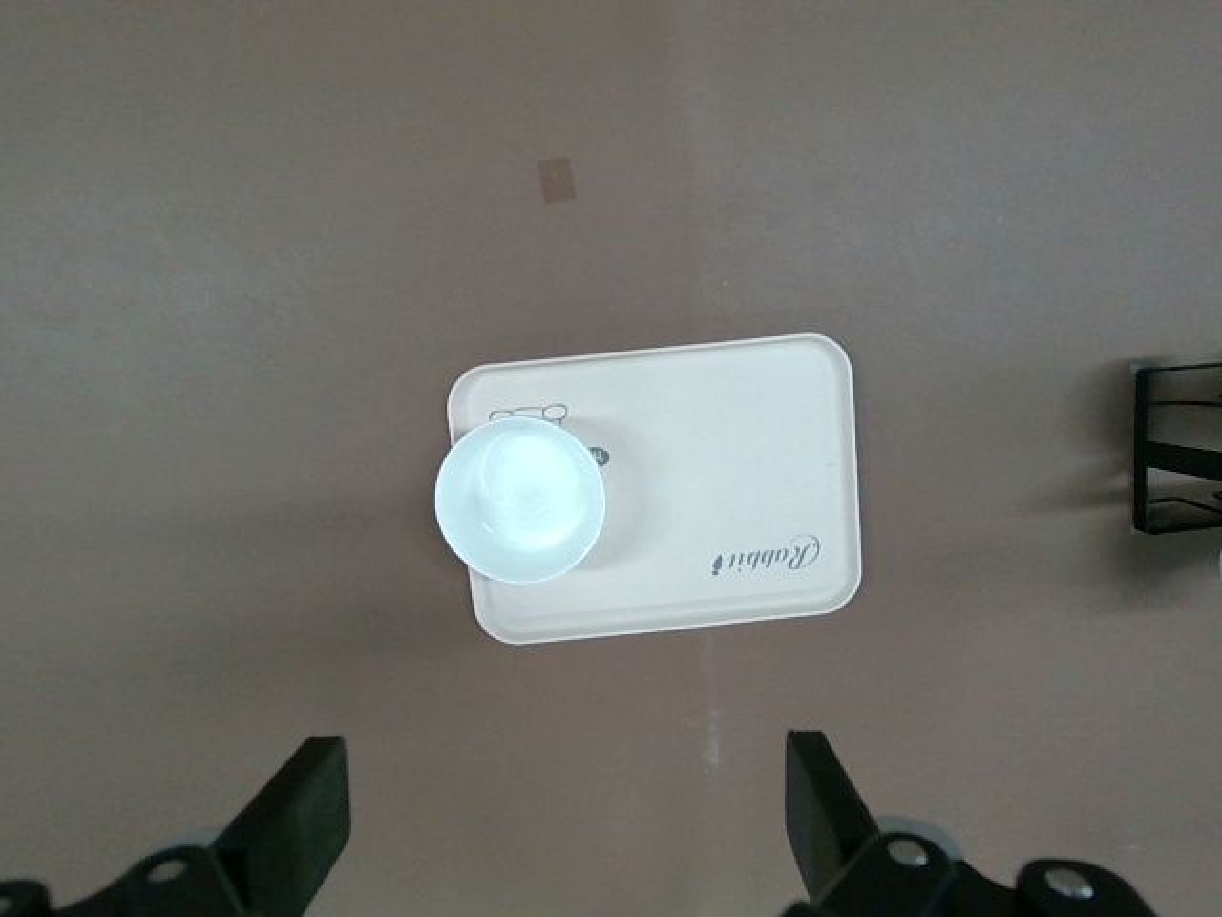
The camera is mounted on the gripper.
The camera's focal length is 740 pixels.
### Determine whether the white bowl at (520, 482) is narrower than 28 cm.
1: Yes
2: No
1: Yes

